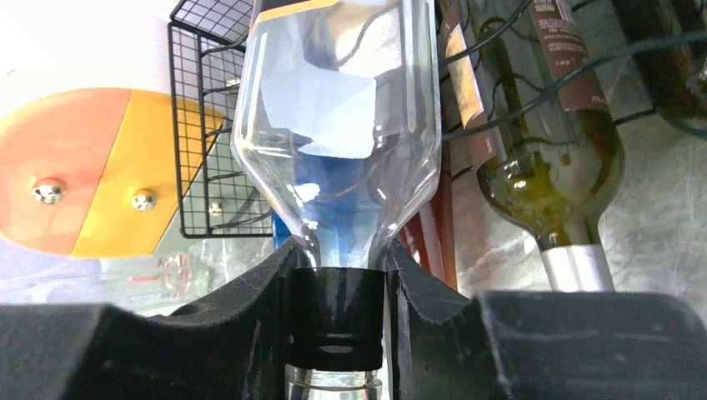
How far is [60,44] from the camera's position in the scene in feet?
0.998

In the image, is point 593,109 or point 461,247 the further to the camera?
point 461,247

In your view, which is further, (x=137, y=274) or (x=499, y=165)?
(x=137, y=274)

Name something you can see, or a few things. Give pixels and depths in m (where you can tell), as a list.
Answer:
- wine rack [196, 100]: 0.320 m
- clear bottle [333, 109]

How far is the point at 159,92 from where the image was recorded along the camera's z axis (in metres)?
0.302

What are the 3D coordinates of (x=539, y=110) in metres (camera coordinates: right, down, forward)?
(0.090, -0.044, 0.181)

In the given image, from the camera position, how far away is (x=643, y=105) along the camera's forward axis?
211 mm

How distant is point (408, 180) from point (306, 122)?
3.5cm

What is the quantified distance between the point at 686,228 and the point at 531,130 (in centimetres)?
10.8

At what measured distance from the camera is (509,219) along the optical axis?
0.678ft

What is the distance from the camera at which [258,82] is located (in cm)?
11.0

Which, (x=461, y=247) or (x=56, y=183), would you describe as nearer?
(x=461, y=247)

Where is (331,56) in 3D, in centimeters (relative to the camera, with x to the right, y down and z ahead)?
(-0.9, -4.3, 10.9)

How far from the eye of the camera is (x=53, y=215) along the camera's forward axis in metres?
0.334

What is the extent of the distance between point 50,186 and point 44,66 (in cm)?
9.7

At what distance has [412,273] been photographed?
9.8cm

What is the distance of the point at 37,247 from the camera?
0.354 metres

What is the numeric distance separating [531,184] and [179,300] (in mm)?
543
